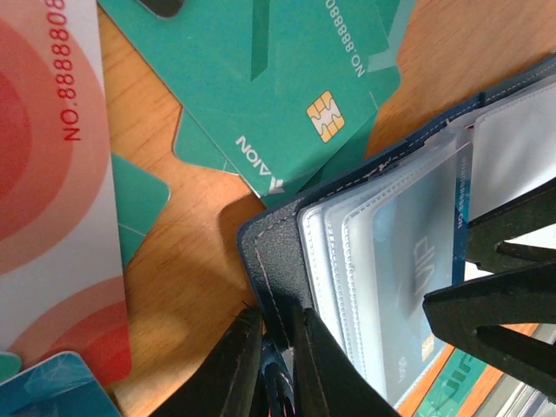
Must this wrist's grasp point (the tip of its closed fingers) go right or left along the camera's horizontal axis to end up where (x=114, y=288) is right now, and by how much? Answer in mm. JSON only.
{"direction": "left", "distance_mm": 35}

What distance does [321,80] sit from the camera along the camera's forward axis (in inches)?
3.25

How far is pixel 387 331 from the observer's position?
0.11m

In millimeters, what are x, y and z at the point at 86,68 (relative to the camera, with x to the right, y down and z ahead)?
(-32, -23, 57)

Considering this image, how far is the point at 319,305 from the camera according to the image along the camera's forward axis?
0.306 ft

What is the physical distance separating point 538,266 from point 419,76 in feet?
0.20

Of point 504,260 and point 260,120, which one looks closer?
point 260,120

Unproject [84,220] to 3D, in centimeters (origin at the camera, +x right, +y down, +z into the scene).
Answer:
(-3.6, 0.3, 6.5)

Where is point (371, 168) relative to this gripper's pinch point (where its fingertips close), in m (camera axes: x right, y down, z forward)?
(0.026, -0.044, 0.000)

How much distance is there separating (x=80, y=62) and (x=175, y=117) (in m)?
0.02

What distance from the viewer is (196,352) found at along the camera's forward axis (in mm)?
89

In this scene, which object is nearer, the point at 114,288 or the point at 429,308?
the point at 114,288

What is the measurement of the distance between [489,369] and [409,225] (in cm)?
18.1

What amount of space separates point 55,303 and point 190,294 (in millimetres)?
28

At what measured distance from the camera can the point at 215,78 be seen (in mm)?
70

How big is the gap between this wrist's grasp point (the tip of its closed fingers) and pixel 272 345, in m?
0.005

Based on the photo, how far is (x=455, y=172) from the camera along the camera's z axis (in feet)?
0.35

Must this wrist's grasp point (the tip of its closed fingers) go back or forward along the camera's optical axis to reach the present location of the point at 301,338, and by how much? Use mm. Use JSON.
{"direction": "back", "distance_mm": 20}

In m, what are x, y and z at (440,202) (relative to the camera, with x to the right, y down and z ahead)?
(0.052, -0.001, 0.106)

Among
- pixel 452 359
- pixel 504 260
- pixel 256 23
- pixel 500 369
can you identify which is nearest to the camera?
pixel 256 23

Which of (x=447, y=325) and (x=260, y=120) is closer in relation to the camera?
(x=260, y=120)

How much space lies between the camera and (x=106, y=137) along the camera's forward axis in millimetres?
62

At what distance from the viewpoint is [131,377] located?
0.268ft

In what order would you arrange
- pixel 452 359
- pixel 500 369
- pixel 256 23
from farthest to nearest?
pixel 452 359
pixel 500 369
pixel 256 23

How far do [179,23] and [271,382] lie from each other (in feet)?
0.30

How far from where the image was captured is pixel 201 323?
0.287 feet

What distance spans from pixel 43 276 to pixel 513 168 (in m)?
0.15
